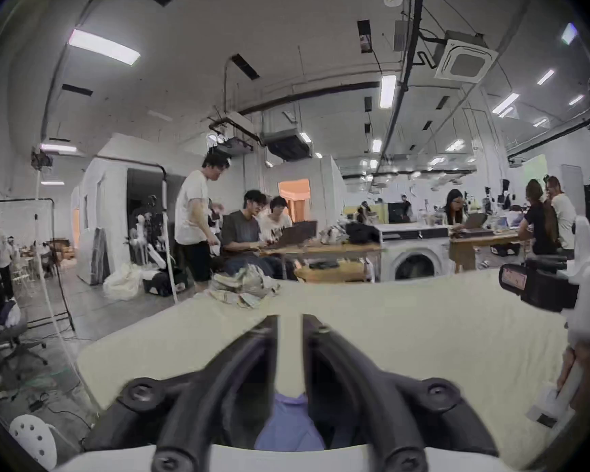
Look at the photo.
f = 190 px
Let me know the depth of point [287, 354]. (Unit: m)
0.493

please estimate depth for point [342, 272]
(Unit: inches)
72.2

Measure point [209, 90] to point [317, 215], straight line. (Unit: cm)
533.7

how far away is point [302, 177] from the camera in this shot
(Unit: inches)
251.8

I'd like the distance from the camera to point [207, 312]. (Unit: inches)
29.6

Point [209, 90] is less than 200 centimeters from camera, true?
no

